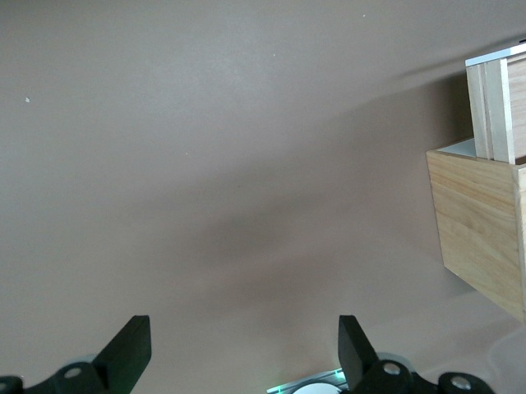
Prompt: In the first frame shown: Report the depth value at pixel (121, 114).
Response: 53.3 cm

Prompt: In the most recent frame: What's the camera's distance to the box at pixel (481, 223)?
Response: 51.3 cm

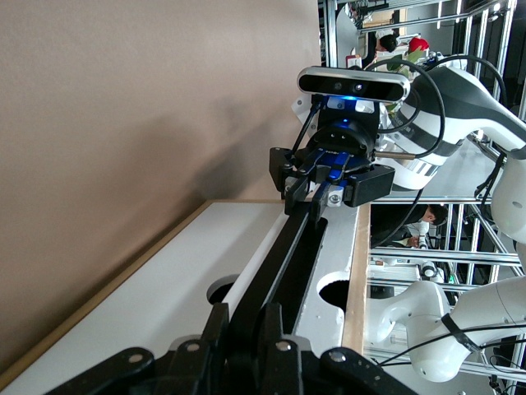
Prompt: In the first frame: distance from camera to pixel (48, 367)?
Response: 65.1 cm

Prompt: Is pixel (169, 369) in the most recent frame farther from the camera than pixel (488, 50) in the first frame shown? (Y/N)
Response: N

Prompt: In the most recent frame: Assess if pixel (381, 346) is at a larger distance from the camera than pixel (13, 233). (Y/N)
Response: Y

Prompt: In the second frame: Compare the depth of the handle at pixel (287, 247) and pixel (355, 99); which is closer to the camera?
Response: The handle at pixel (287, 247)

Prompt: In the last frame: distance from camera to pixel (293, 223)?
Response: 25.0 cm

